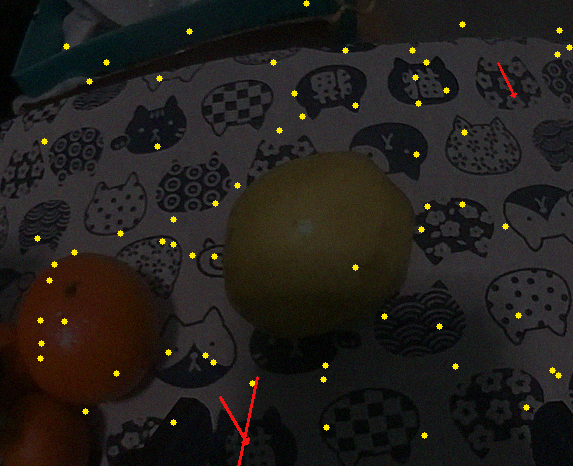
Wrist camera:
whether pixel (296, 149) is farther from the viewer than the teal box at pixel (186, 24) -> no
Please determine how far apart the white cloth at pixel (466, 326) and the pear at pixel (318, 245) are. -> 8 cm
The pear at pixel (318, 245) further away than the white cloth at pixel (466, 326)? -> no
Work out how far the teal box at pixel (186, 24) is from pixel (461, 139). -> 28 cm
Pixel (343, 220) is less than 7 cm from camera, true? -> no
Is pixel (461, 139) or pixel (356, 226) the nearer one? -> pixel (356, 226)
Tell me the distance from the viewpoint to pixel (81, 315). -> 16 cm
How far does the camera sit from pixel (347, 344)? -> 19 cm
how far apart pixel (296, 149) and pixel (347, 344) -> 10 cm
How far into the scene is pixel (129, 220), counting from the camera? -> 24 cm
